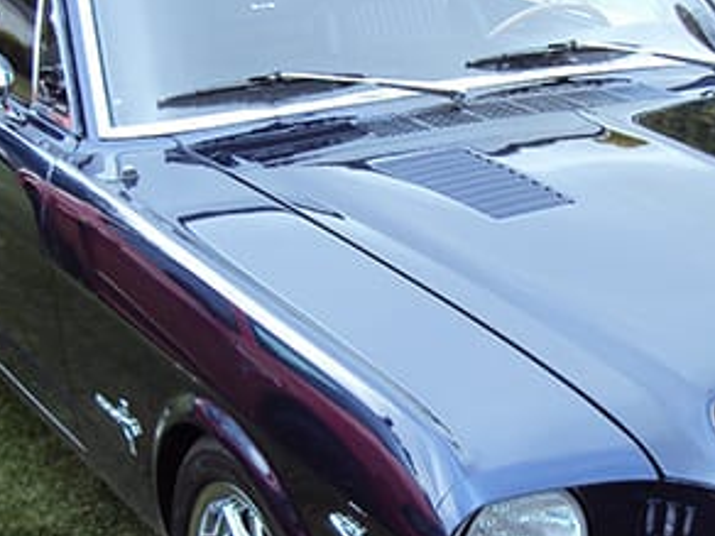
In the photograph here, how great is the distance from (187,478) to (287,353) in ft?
1.69

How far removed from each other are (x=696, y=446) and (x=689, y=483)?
0.06 meters

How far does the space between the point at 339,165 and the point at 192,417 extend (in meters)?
0.65

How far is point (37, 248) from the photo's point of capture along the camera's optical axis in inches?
154

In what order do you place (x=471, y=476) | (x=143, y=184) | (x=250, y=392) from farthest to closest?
(x=143, y=184) → (x=250, y=392) → (x=471, y=476)

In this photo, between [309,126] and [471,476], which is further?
[309,126]

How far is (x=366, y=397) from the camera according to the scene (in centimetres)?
263

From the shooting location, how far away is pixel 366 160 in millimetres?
3525

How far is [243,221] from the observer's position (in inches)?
130

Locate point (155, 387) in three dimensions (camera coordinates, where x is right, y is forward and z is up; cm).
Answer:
(-39, 335, -23)

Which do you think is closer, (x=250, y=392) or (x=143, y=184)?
(x=250, y=392)

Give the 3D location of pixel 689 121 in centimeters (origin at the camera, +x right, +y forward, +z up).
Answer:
(73, 376, 32)

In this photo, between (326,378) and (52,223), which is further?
(52,223)

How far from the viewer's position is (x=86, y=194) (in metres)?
3.62

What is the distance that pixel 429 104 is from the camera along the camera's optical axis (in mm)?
3860

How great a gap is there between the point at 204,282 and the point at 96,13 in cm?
103

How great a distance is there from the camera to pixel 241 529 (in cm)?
312

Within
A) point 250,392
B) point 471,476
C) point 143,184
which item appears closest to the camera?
point 471,476

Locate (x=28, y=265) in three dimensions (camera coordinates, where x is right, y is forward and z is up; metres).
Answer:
(-0.74, 4.01, 0.00)

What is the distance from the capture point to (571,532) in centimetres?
249

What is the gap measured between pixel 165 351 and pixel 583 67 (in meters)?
1.37

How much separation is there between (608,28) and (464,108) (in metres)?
0.63

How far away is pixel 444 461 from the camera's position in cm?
246
